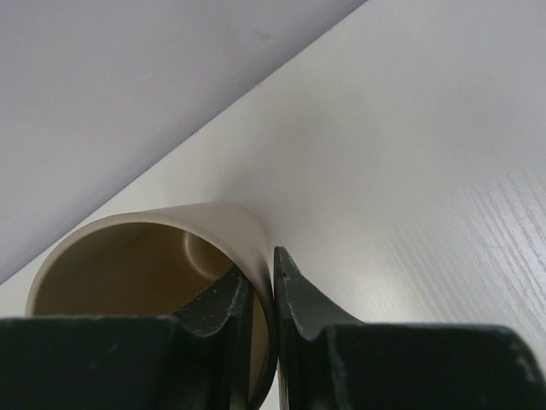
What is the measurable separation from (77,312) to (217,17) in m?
0.181

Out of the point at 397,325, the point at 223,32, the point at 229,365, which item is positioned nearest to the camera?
the point at 397,325

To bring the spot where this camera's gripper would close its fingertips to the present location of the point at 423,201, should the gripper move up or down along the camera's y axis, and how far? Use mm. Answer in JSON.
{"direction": "up", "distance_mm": 24}

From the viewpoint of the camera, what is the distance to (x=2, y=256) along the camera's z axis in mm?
337

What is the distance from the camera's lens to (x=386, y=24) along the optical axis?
8.09 inches

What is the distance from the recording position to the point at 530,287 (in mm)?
182

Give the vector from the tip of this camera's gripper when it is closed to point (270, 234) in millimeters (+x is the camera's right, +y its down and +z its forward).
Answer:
(2, -1, 94)

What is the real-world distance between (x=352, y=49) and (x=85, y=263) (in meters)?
0.194

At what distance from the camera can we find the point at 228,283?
0.101 meters

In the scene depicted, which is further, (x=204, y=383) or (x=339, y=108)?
(x=339, y=108)

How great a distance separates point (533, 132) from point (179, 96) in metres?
0.222

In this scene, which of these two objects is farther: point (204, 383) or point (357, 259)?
point (357, 259)

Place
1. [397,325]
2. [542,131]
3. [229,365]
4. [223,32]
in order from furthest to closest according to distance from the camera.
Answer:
[223,32] > [542,131] > [229,365] > [397,325]

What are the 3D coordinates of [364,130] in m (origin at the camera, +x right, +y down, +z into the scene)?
(0.059, -0.050, 0.213)

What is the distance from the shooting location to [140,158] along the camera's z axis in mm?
277

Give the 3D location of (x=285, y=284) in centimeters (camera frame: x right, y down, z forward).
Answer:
(0.4, 2.3, 10.1)

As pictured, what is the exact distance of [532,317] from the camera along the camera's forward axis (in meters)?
0.182

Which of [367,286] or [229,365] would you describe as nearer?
[229,365]

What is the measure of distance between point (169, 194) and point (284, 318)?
0.217m

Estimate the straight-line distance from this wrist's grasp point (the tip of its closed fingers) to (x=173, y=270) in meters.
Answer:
0.080

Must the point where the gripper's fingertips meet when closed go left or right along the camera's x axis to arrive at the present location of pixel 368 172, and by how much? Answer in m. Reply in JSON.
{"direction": "right", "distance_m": 0.064}

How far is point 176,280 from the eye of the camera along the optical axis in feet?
0.659

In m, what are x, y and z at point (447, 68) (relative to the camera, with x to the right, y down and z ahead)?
(0.102, -0.081, 0.193)

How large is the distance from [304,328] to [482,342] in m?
0.037

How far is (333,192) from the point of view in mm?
223

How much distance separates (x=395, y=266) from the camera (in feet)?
0.688

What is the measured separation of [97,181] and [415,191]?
256mm
